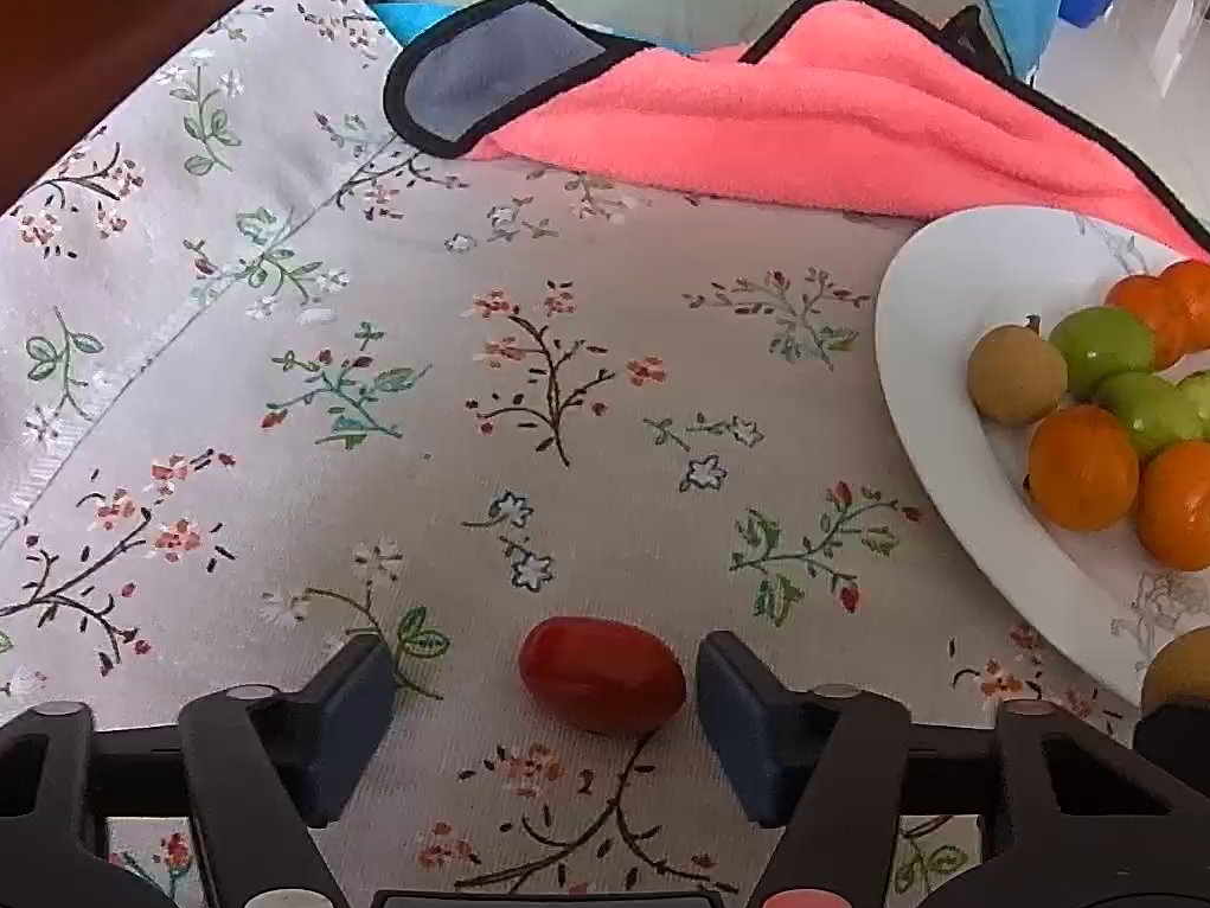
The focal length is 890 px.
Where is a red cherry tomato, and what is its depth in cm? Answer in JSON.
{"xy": [605, 677], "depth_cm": 15.7}
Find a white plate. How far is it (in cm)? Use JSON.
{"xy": [973, 270], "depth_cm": 25.3}
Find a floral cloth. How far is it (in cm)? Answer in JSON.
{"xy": [268, 383], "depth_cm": 21.7}
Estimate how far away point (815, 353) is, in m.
0.239
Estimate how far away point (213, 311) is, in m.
0.234
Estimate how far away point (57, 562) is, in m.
0.179
